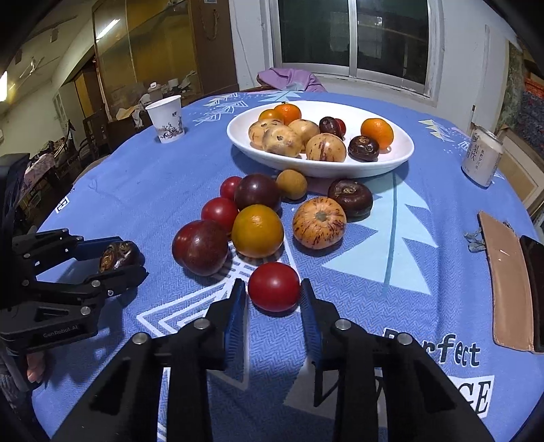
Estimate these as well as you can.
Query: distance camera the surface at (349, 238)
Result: around 16.4 centimeters
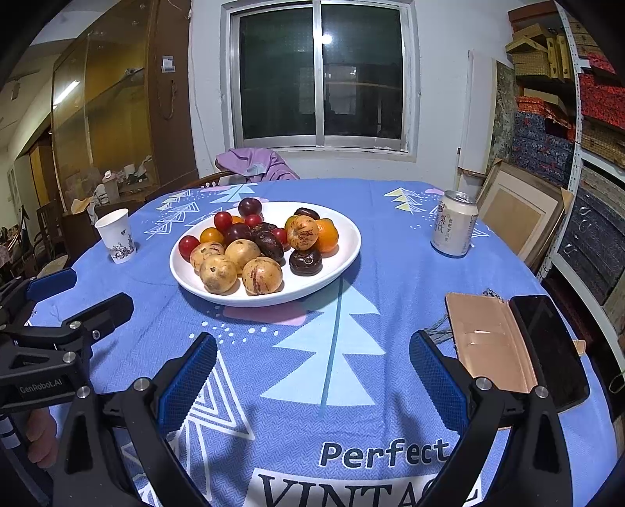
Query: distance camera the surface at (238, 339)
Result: around 21.9 centimeters
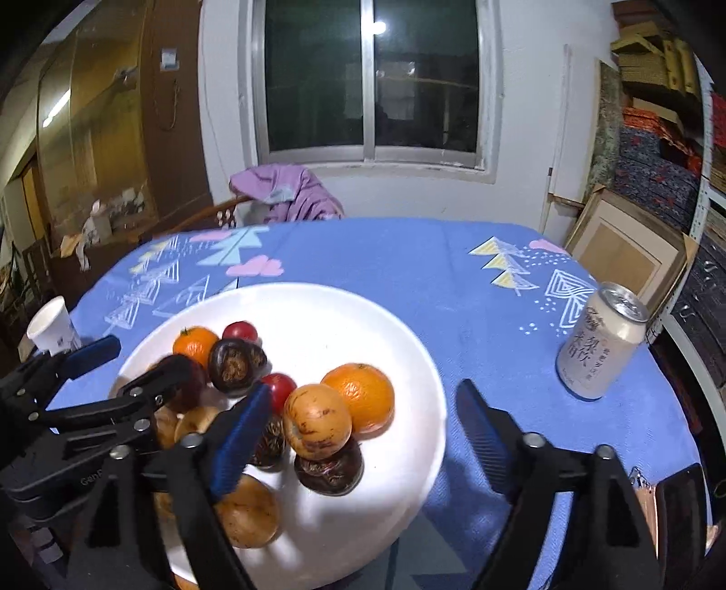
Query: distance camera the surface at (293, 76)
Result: around 97.1 centimeters
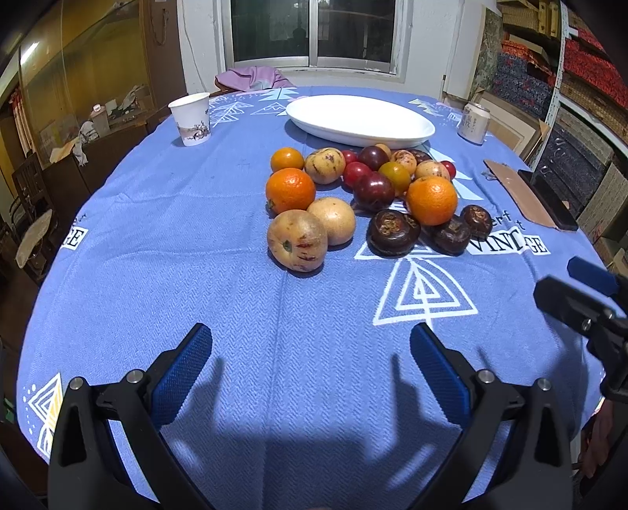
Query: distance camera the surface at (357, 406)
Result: around 11.8 centimeters
